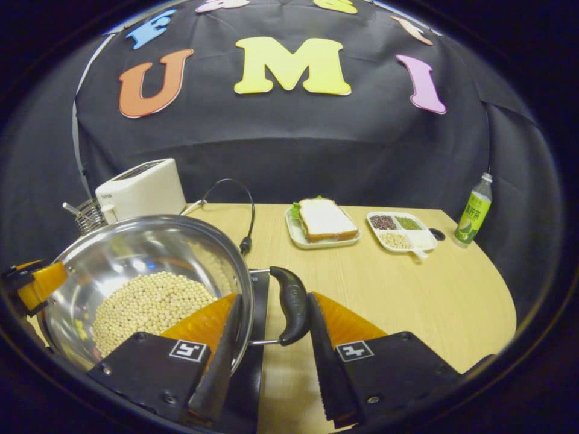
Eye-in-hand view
- Depth ordering question: the point at (213, 213) in front of the point at (418, 193) relative to the camera? (yes/no)
- Yes.
- distance camera the point at (236, 199)
- 25.2 inches.
- How far off is the point at (365, 89) from whoever took this picture?
- 18.5 inches.
- What's the z-distance of the point at (152, 229) from the camera?
- 8.5 inches.
